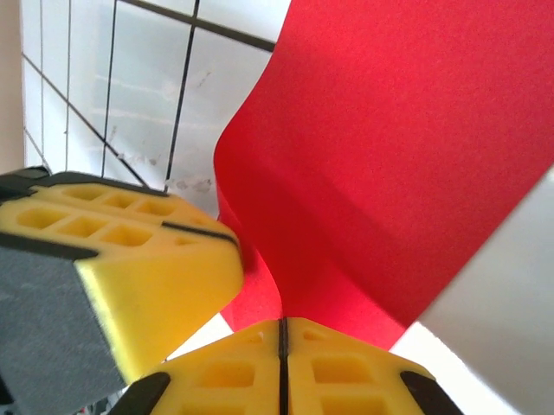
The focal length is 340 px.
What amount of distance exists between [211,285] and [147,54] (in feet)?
0.539

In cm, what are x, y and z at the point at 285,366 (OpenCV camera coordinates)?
(0.2, 3.1, 6.9)

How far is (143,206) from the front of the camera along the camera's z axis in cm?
10.9

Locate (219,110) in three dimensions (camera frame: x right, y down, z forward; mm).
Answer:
(-26, -46, 154)

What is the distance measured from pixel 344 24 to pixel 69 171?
4.24 inches

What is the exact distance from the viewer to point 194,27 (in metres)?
0.161

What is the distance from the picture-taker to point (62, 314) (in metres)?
0.077

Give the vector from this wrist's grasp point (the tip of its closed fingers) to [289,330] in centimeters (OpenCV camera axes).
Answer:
(0.1, -0.6, -1.3)

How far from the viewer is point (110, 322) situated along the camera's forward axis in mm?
77

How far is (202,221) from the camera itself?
0.351 ft

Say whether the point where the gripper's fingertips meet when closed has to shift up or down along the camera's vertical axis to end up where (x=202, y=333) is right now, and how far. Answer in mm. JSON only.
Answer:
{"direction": "down", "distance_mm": 32}

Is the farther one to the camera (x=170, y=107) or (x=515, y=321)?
(x=170, y=107)

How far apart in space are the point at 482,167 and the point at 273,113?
0.246 ft

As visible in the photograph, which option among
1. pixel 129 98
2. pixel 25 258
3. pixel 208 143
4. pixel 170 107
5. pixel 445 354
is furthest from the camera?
pixel 129 98

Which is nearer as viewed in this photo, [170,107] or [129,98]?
[170,107]

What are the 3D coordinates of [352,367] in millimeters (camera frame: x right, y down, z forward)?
(16, 32, 70)

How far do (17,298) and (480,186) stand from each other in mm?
112

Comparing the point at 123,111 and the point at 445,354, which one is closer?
the point at 445,354

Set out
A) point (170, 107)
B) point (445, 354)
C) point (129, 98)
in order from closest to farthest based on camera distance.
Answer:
point (445, 354)
point (170, 107)
point (129, 98)

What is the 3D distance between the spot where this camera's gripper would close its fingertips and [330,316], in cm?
3.1

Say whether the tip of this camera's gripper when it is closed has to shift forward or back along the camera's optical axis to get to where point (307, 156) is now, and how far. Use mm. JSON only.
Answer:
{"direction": "forward", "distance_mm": 27}

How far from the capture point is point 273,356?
0.225 ft

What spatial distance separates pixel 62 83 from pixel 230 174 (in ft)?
0.912

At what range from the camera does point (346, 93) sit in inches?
4.20

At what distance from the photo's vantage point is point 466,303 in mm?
89

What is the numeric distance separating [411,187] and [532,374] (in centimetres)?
5.3

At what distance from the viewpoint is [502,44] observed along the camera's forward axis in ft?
0.252
